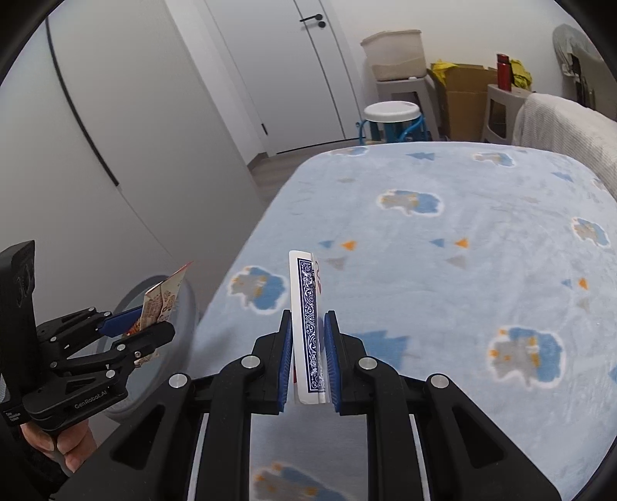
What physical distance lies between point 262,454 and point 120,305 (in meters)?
0.390

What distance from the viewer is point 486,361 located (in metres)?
0.137

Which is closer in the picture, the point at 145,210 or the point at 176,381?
the point at 176,381

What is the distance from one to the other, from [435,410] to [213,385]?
73 millimetres

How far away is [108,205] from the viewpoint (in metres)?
0.444

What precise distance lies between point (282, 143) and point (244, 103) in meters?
0.489

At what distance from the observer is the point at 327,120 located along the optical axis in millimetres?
1569

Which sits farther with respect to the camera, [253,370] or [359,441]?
[359,441]

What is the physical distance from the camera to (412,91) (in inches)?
37.43

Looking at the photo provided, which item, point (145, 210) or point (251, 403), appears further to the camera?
point (145, 210)

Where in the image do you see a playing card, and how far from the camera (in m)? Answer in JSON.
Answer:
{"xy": [307, 316], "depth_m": 0.117}

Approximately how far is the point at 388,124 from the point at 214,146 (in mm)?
726

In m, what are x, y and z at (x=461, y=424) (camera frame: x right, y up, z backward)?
(0.046, -0.050, -0.046)

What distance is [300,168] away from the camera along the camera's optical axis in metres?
0.470

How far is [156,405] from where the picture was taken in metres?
0.049

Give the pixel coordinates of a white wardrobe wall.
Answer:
(116, 135)

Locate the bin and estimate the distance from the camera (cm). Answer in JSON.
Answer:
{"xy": [181, 328], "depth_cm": 24.4}

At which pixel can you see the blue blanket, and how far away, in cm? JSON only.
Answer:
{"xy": [444, 270], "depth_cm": 21.0}

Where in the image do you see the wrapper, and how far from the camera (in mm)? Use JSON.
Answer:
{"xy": [162, 301], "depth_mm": 147}

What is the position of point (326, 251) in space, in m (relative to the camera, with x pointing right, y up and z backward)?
(0.021, 0.008, -0.281)

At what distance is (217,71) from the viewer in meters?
1.285

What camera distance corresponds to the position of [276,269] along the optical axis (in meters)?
0.288
